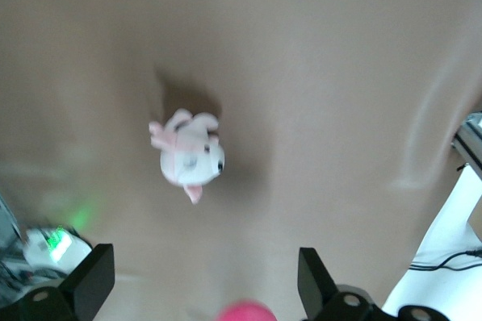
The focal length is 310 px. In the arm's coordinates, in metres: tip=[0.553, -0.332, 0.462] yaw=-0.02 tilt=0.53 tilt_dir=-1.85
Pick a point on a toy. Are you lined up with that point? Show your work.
Toy: pixel (192, 152)
Spot straight below the gripper: (257, 37)
Error right in the picture ≈ -0.108 m
Error up in the picture ≈ -0.190 m
Picture right, in the arm's axes = (cos(yaw), sin(yaw)) = (cos(-0.02), sin(-0.02)) = (1.000, -0.020)
Picture up, in the arm's axes = (-sin(yaw), cos(yaw)) = (0.020, 1.000)
Move = error right × picture right + error up × picture up = -0.108 × (1.000, -0.020) + (-0.190) × (0.020, 1.000) = (-0.112, -0.188) m
Target = tip + move = (0.553, -0.332) + (-0.112, -0.188) = (0.441, -0.520) m
Length of the move = √((-0.112)² + (-0.188)²) = 0.219 m
Lined up (within 0.02 m)? 0.219 ≥ 0.02, so no
